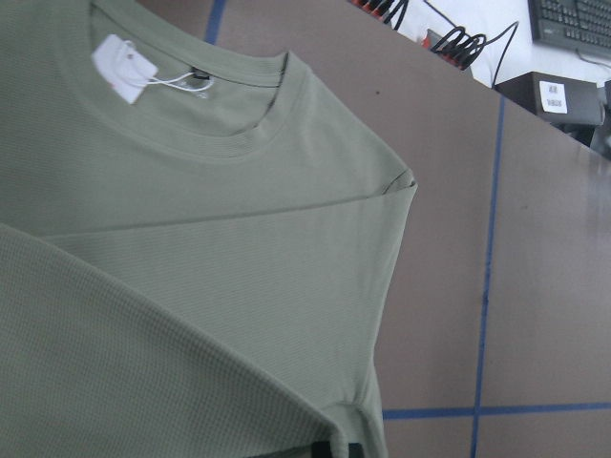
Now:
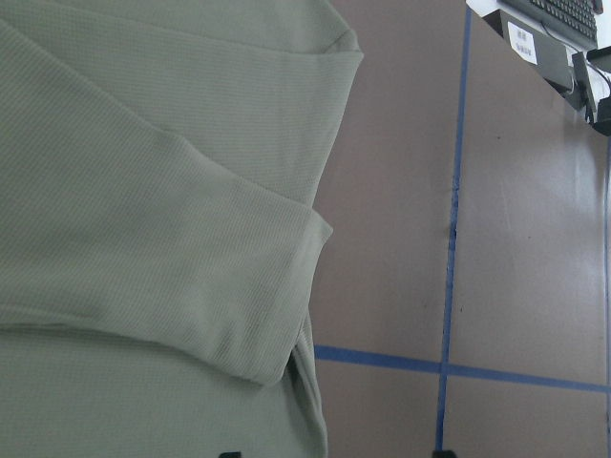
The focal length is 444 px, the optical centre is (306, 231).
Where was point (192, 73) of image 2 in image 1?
[299, 239]
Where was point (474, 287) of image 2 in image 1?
[503, 341]
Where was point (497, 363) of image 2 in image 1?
[520, 397]
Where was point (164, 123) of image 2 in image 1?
[284, 281]
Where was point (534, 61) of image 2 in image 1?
[563, 110]
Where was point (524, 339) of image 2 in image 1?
[544, 373]
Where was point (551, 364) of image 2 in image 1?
[567, 389]
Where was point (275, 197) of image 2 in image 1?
[355, 313]
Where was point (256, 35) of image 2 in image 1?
[338, 193]
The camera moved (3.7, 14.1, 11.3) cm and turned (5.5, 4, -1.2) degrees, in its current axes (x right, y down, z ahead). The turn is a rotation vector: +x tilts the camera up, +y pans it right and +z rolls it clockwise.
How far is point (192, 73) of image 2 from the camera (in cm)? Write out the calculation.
In image 1: (299, 239)
Lens distortion: small
Corrected for the turn = (299, 239) rotated by (-5.5, -4, 1.2) degrees = (267, 281)
Parallax in y = 281 - 73 = 208 px
Pixels from centre = 281 - 231 = 50 px
Depth = (focal length * move down - pixels from centre * move ahead) / parallax = (444 * 14.1 - 50 * 11.3) / 208 = (6260.4 - 565) / 208 = 5695.4 / 208 = 27.4 cm
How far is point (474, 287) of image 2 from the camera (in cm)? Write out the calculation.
In image 1: (503, 341)
Lens distortion: small
Corrected for the turn = (503, 341) rotated by (-5.5, -4, 1.2) degrees = (469, 388)
Parallax in y = 388 - 287 = 101 px
Pixels from centre = 388 - 231 = 157 px
Depth = (focal length * move down - pixels from centre * move ahead) / parallax = (444 * 14.1 - 157 * 11.3) / 101 = (6260.4 - 1774.1) / 101 = 4486.3 / 101 = 44.4 cm
